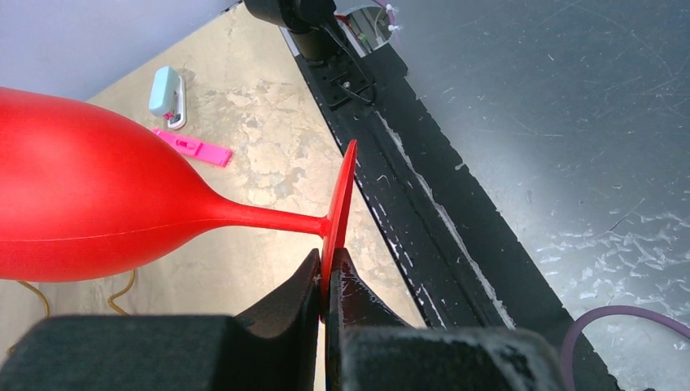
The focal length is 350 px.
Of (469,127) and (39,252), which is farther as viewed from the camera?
(469,127)

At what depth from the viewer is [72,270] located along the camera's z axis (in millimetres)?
130

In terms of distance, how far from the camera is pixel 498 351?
0.032 m

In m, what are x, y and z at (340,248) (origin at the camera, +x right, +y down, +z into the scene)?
(-0.004, 0.020, 0.138)

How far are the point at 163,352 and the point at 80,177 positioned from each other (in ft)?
0.399

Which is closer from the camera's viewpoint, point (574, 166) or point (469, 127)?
point (574, 166)

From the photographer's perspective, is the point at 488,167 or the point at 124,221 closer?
the point at 124,221

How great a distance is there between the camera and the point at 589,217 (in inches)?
12.38

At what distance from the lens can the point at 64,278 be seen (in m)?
0.135

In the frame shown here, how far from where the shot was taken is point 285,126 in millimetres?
480

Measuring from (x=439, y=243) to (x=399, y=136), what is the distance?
5.29 inches

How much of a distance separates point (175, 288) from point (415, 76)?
39.9cm

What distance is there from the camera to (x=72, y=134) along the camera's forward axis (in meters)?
0.128

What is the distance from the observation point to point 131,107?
0.606 m

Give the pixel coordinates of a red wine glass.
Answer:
(81, 195)

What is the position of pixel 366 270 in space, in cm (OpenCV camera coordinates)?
(1.7, 7.5, 36.9)

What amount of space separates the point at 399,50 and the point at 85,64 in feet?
1.963

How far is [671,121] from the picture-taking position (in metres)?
0.323
